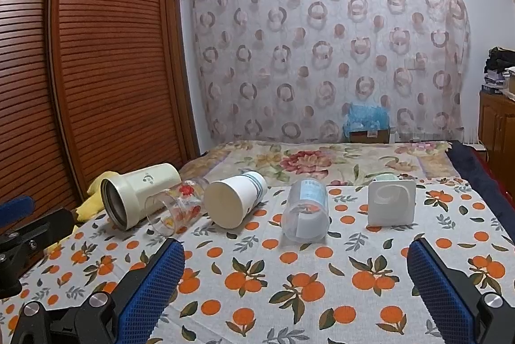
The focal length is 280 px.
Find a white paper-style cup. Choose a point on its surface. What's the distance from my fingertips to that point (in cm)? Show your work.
Where the fingertips would meet: pixel (297, 241), depth ≈ 12.9 cm
White paper-style cup: pixel (229, 199), depth ≈ 36.5 cm
Forward = object depth - fingertip depth = 36.5 - 12.9 = 23.6 cm
Right of the fingertips ≈ -9.1 cm
Down from the fingertips ≈ 1.0 cm
Distance = √(forward² + right² + down²) = √(23.6² + (-9.1)² + 1.0²) = 25.3 cm
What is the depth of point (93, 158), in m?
0.850
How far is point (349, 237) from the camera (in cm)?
33.5
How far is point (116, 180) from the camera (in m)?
0.364
